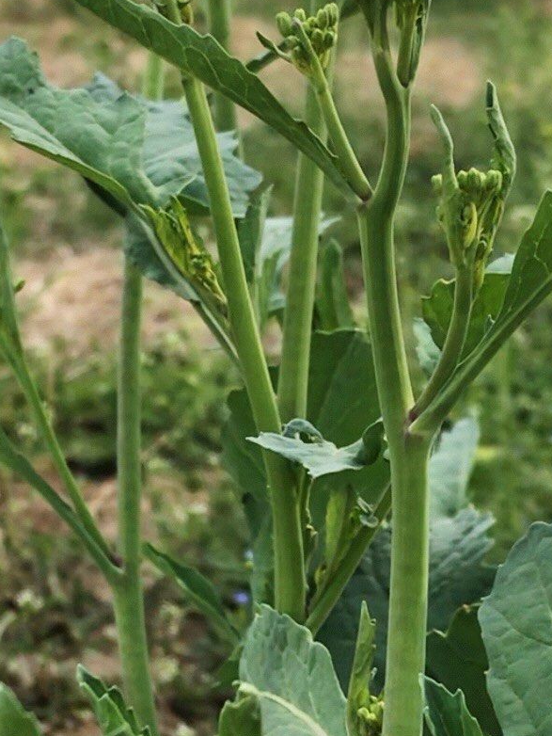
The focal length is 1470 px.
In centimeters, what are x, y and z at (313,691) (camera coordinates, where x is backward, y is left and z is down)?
(-75, -2, 17)

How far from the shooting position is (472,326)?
0.90 meters

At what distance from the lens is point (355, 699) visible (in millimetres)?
776

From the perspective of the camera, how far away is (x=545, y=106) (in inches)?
199

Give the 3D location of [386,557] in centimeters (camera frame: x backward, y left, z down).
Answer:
(-109, -8, 14)

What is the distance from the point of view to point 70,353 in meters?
3.28

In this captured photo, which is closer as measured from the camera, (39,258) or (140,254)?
(140,254)

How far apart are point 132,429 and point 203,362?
5.79 ft

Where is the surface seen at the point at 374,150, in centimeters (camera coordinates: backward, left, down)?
(-496, -33, -73)

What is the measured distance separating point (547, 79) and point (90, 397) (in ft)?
9.38

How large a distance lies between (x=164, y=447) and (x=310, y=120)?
6.72ft

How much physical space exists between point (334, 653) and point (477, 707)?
11 cm

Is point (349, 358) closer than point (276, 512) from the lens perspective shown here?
No

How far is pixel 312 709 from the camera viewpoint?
2.47 ft

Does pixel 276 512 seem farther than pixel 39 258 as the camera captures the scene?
No

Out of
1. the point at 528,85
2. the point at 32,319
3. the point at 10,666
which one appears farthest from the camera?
the point at 528,85

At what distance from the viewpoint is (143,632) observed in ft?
3.37

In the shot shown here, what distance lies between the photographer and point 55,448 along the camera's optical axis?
1.03m

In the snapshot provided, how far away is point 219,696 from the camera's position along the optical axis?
2.21m

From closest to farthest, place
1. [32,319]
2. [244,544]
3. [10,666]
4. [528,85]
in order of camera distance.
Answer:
[10,666], [244,544], [32,319], [528,85]

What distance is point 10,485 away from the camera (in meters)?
2.63

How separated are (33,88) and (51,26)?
5891mm

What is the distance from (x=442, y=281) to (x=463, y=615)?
0.28m
